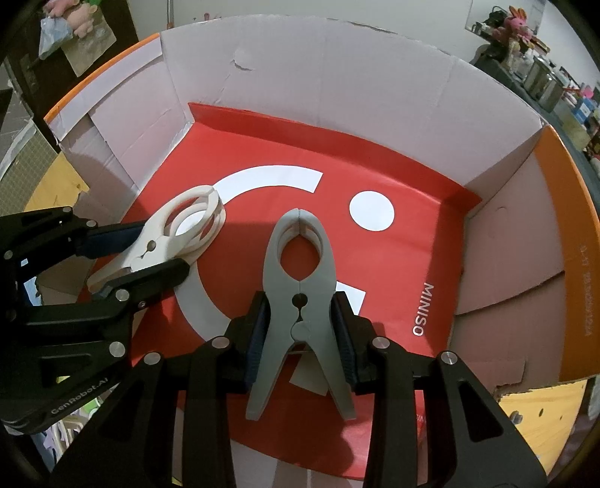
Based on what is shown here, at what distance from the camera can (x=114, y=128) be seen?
0.110m

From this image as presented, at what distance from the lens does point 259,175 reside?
155 millimetres

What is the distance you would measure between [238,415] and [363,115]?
0.186 m

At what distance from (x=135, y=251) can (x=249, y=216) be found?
75 mm

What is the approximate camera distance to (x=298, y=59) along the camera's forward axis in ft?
0.345

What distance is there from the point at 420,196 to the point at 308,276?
0.332 ft

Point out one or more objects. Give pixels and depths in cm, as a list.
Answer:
- grey clamp [298,270]: 12.9 cm
- red MINISO sheet [413,263]: 13.1 cm
- box [338,86]: 11.3 cm

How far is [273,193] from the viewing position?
0.150 m

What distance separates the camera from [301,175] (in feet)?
0.509

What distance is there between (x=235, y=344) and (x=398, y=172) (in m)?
0.144

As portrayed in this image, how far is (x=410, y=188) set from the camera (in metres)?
0.150

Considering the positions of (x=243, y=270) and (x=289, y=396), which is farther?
(x=243, y=270)

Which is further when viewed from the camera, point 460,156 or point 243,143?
point 243,143

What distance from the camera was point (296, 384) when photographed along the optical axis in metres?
0.102

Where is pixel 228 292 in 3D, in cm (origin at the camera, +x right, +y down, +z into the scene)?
(-3.8, 2.8, 12.3)

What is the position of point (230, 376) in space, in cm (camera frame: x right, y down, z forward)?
(-2.3, 4.6, 6.7)

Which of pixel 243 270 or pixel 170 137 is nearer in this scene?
pixel 243 270

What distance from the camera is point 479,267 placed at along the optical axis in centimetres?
11.0
